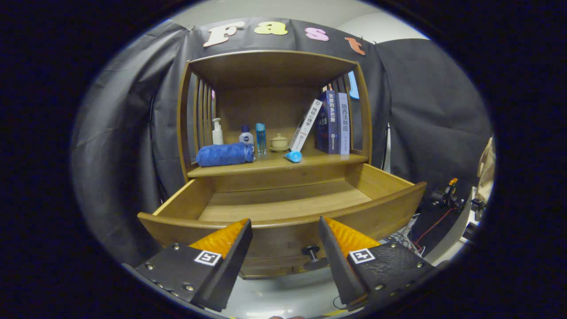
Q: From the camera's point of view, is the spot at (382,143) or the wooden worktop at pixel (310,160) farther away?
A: spot at (382,143)
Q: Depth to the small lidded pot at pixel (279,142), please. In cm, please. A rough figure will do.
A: 58
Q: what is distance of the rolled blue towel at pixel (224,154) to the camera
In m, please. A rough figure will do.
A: 0.38
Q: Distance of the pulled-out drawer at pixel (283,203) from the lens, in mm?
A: 389
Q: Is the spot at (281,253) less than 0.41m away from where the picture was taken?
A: Yep.
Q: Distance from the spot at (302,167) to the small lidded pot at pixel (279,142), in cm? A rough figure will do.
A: 26
